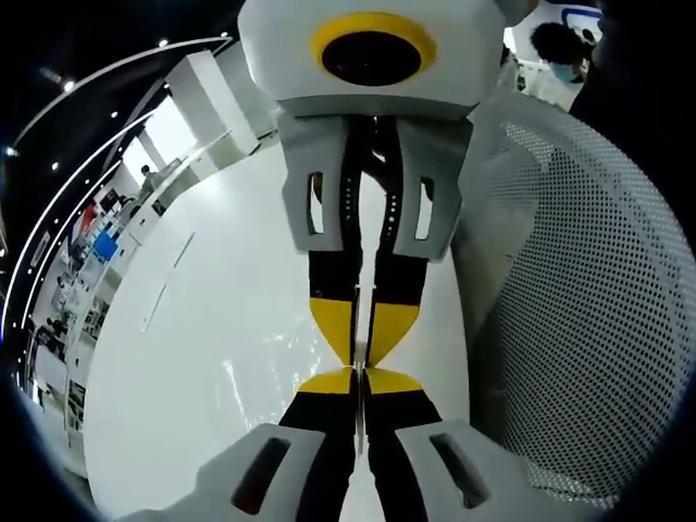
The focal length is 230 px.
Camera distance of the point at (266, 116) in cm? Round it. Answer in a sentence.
Along the camera's viewing axis, the point at (266, 116) is 406 cm out.

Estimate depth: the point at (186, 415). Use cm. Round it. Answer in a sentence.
From the viewpoint of this photo, the point at (186, 415) is 19 cm away.

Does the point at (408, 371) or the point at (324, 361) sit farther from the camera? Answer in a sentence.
Between the point at (408, 371) and the point at (324, 361), the greater distance from the camera belongs to the point at (324, 361).

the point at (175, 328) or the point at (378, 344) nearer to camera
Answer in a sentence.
Of the point at (175, 328) and the point at (378, 344), nearest the camera position is the point at (378, 344).

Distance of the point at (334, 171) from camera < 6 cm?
No.

